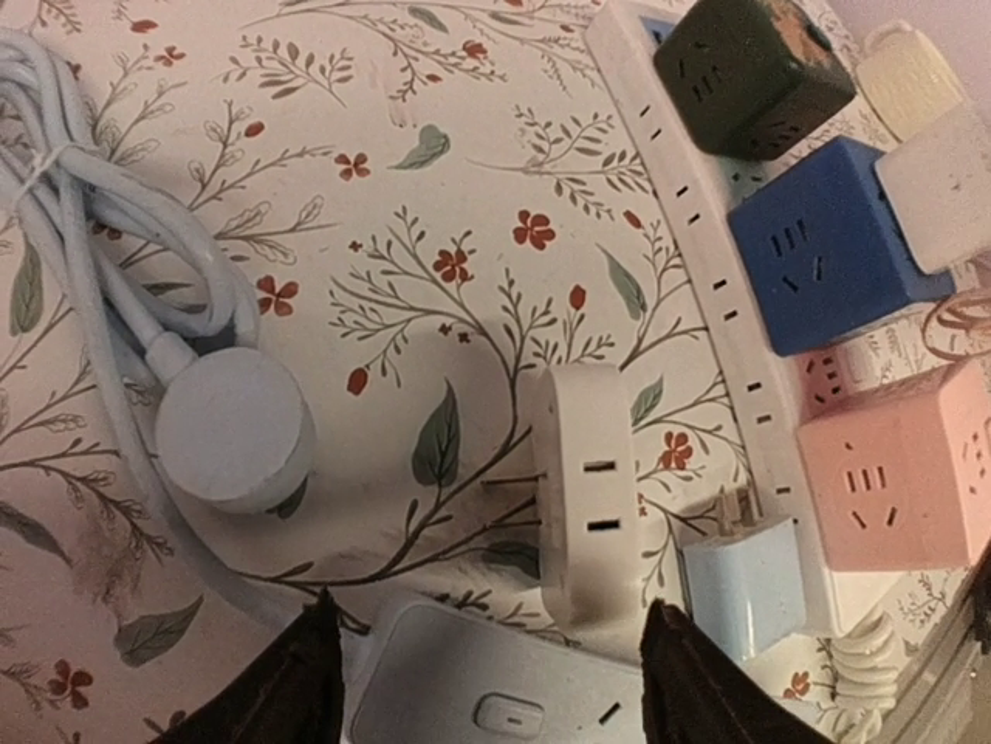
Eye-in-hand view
For a person facing the camera, which one is on their left, the white adapter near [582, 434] or the pink cube near [900, 456]? Answer: the pink cube
If you extend the line from the blue socket cube near [821, 241] through the white adapter beyond the white adapter, does it keep heading right or left horizontally? Answer: left
Which gripper side, right or left, should face away from the blue socket cube near [821, 241] for a sideways push, as the camera sees it? Answer: left
To move the pink cube near [900, 456] farther from the middle of the picture, which way would it have to go, left or right? Answer: right
